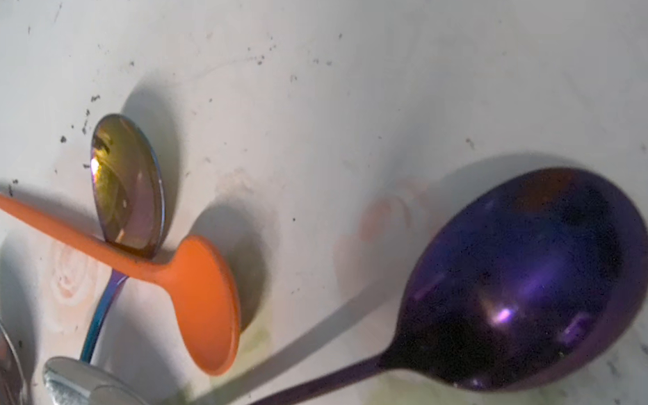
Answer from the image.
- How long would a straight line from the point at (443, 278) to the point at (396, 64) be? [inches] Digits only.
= 2
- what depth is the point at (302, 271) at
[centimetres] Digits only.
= 14
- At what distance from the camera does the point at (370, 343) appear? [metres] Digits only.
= 0.13
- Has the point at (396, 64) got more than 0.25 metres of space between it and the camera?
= no
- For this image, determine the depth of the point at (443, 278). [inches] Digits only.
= 4
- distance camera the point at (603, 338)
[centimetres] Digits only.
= 10
